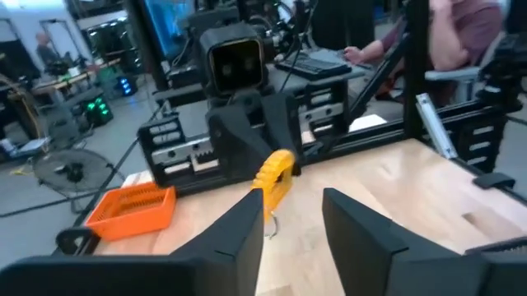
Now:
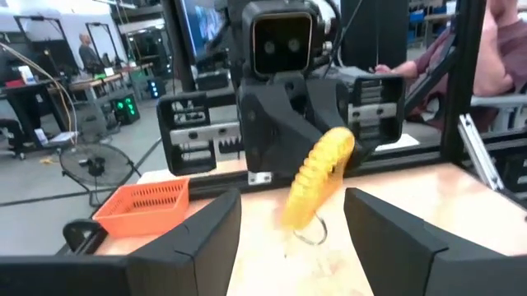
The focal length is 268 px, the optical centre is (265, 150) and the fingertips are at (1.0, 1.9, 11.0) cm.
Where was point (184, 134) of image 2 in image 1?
[164, 154]
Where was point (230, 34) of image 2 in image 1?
[194, 50]
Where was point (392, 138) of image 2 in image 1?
[342, 131]
